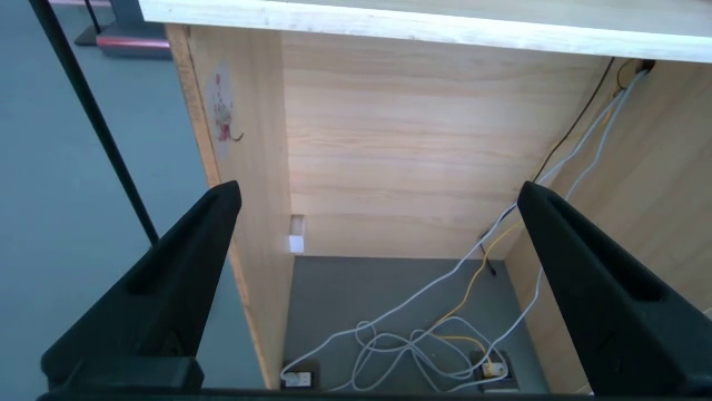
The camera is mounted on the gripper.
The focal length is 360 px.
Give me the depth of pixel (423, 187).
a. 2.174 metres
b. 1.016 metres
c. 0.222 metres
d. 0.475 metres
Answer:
b
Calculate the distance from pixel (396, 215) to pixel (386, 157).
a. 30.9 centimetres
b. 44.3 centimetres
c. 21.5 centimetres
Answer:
c
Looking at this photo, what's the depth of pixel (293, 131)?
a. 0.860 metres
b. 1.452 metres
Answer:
a
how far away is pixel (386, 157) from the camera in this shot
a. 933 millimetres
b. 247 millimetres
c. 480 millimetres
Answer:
a
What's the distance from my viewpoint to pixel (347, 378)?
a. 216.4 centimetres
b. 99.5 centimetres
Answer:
b
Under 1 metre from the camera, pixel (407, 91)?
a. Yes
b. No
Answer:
a
